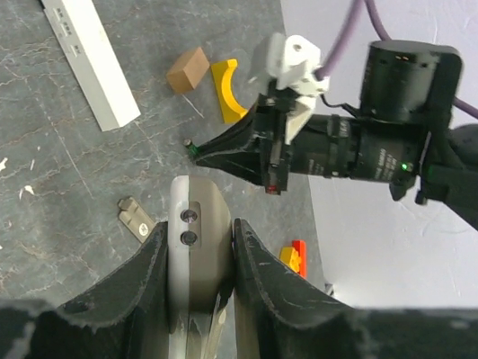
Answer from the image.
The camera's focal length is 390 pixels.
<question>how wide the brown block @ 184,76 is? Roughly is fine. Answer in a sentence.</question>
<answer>The span of the brown block @ 184,76 from edge to edge is 3 centimetres.</answer>
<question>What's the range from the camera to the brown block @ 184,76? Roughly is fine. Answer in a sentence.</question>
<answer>The z-distance from the camera to the brown block @ 184,76 is 40 centimetres.</answer>
